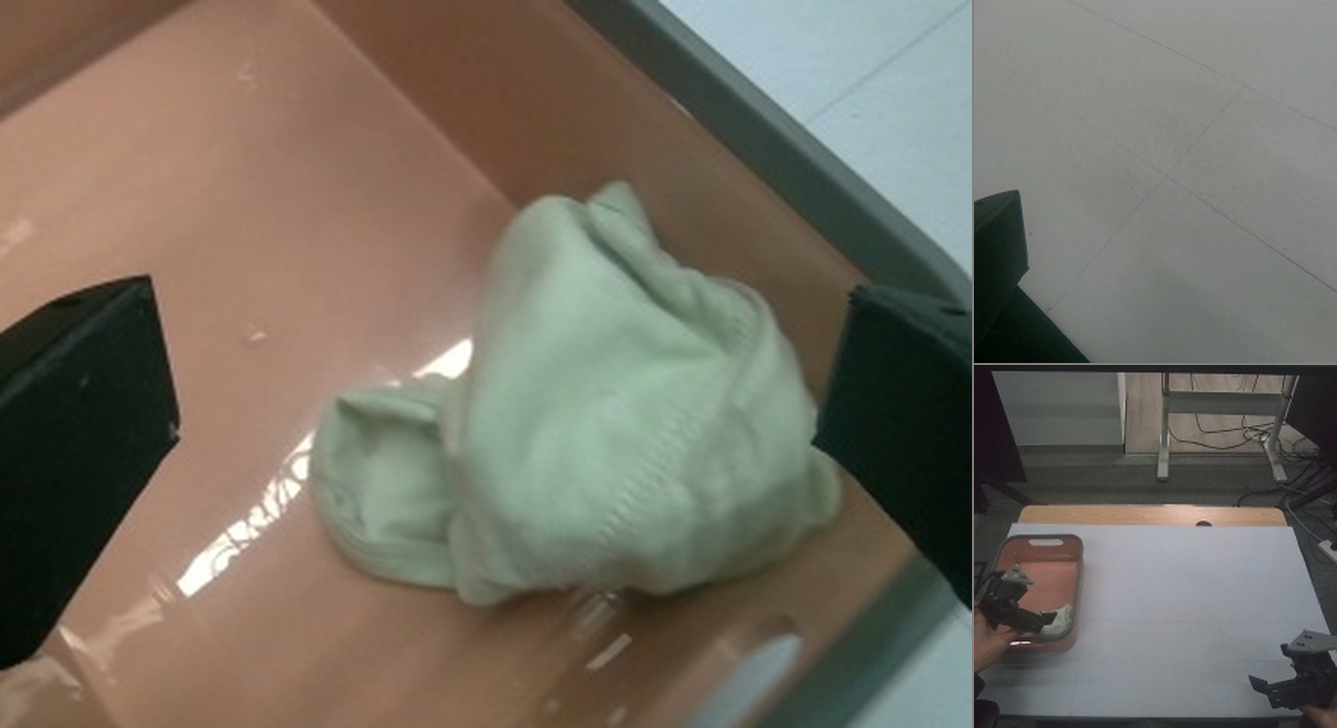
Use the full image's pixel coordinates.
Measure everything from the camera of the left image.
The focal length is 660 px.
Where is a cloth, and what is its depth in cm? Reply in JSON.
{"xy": [615, 410], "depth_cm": 13.3}
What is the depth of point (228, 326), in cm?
19.1
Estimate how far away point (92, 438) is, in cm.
7.1
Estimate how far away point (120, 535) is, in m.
0.174
